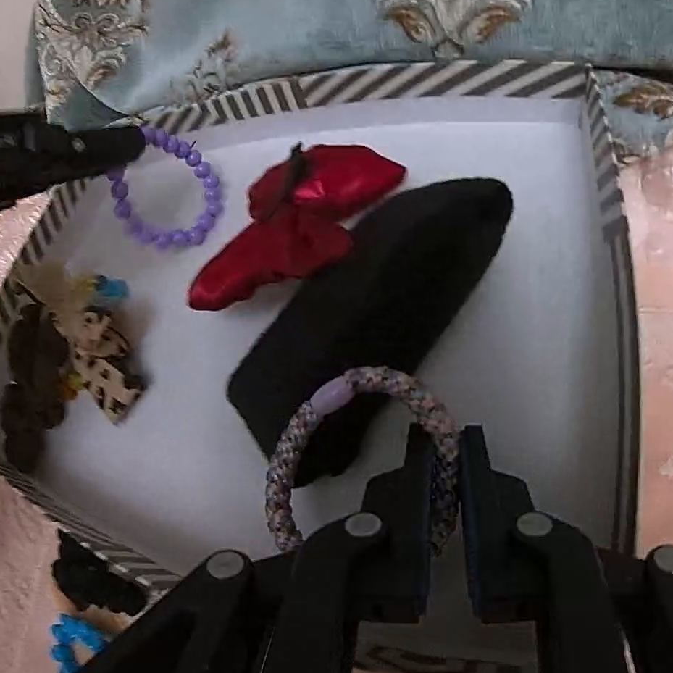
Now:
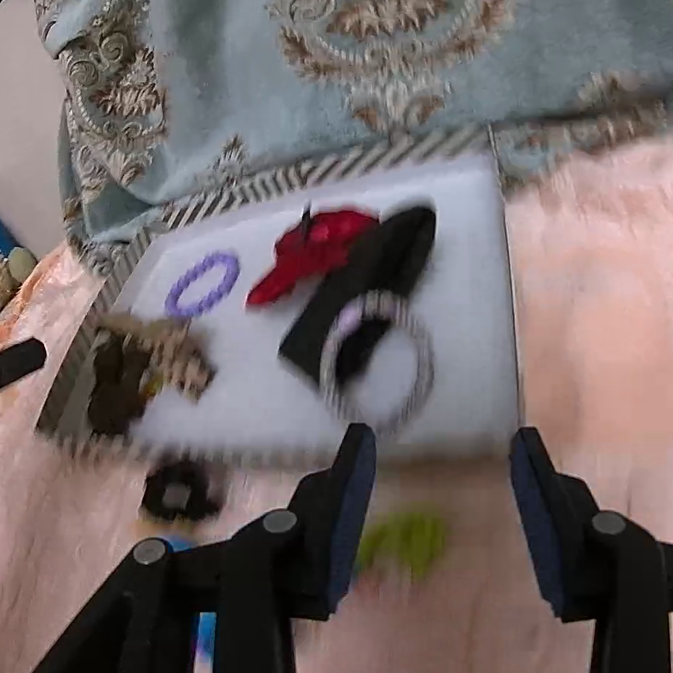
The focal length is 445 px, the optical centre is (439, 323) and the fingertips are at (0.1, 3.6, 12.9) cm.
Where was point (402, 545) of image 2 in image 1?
out of view
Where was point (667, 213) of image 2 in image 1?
out of view
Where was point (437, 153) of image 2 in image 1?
[503, 87]
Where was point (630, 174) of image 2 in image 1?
out of view
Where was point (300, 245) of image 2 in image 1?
[281, 202]
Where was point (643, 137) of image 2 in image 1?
out of view
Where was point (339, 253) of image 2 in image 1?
[336, 231]
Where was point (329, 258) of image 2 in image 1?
[320, 241]
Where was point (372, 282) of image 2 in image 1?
[385, 306]
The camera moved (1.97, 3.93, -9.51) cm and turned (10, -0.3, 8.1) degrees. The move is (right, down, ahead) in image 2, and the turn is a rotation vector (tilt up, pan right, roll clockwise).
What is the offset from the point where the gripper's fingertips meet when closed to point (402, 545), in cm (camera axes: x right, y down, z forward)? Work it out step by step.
Same point in image 1: out of view, so can't triangulate
Depth ≈ 15.9 cm
Right of the camera ≈ -1.4 cm
Down from the camera ≈ 8.8 cm
Offset = (right, down, depth) - fingertips = (-1.4, 8.8, 15.9) - (0.1, 3.6, 12.9) = (-1.5, 5.2, 3.0) cm
Between the fingers? no
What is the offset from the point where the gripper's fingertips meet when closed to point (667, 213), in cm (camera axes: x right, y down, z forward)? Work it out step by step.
Same point in image 1: out of view, so can't triangulate
Depth ≈ 23.3 cm
Right of the camera ≈ 13.6 cm
Down from the camera ≈ -6.5 cm
Offset = (right, down, depth) - fingertips = (13.6, -6.5, 23.3) - (0.1, 3.6, 12.9) = (13.5, -10.1, 10.4) cm
Between the fingers? no
